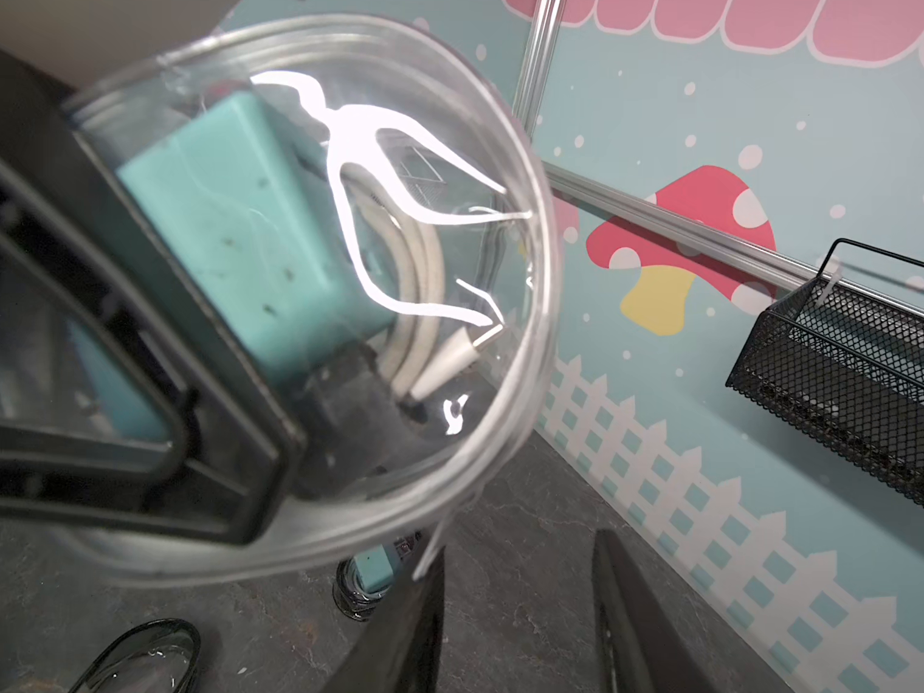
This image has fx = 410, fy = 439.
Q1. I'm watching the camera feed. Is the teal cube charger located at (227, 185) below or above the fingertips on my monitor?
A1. above

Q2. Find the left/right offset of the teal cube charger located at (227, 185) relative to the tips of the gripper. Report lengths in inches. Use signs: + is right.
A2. -2

